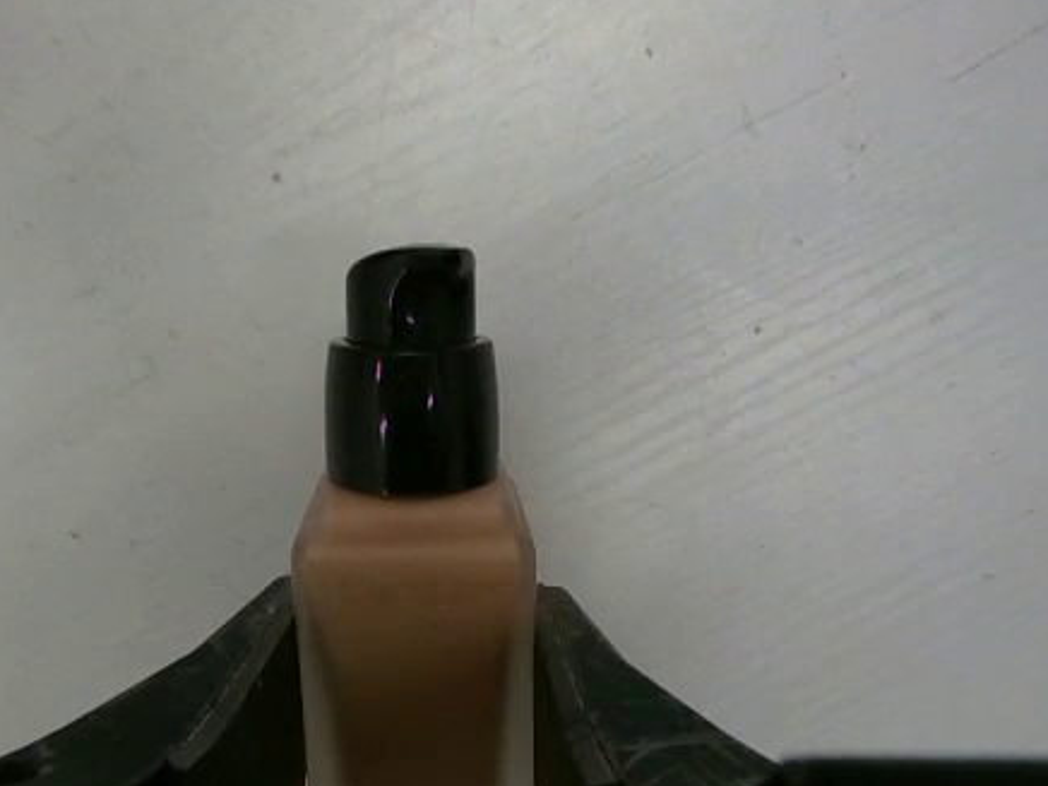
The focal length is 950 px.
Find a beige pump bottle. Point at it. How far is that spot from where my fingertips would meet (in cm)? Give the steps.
Where the fingertips would meet: pixel (424, 605), depth ~ 14.9 cm
Beige pump bottle: pixel (414, 551), depth ~ 12.0 cm
Ahead = object depth - fingertip depth = 12.0 - 14.9 = -2.9 cm
Right of the fingertips ~ 0.0 cm
Down from the fingertips ~ -1.0 cm
Total distance = sqrt(ahead**2 + right**2 + down**2) = sqrt((-2.9)**2 + 0.0**2 + (-1.0)**2) = 3.1 cm
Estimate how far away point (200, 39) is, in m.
0.16
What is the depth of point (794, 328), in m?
0.17
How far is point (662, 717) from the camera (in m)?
0.09
